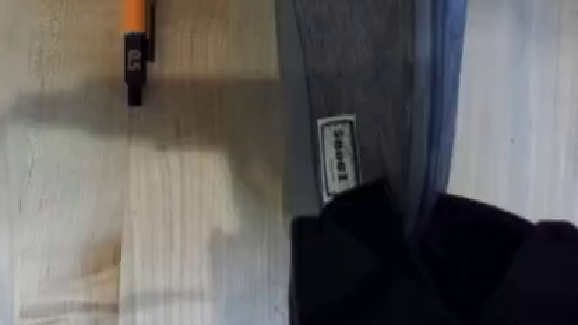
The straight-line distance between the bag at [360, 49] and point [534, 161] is 147 mm.
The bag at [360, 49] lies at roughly 191 mm from the camera.
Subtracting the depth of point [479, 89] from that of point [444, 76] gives -103 mm.
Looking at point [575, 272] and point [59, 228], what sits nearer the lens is point [575, 272].
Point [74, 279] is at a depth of 243 mm.
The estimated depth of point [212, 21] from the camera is 253 mm.
